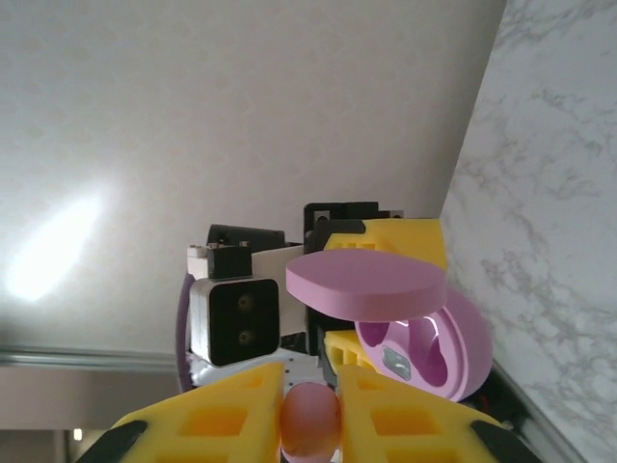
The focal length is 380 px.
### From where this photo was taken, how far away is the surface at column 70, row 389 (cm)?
approx. 138.0 centimetres

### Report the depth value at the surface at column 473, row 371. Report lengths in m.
approx. 0.110 metres

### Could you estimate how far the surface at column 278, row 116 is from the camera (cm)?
approx. 69.2 centimetres

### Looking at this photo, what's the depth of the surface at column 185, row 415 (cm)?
approx. 6.7 centimetres

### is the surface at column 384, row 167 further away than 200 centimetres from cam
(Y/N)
N

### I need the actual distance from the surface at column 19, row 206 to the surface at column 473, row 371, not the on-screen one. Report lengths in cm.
approx. 80.4 centimetres

